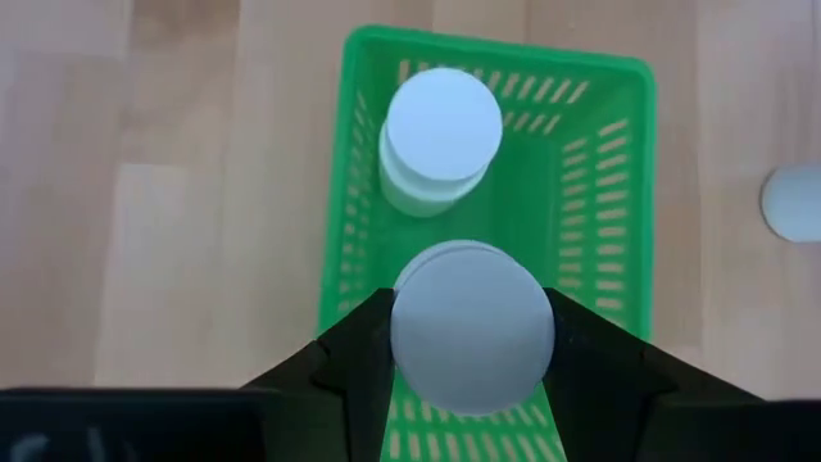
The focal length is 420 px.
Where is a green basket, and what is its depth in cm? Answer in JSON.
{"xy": [557, 207], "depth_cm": 20.0}
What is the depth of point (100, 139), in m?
0.19
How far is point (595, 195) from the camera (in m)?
0.17
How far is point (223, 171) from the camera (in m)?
0.19
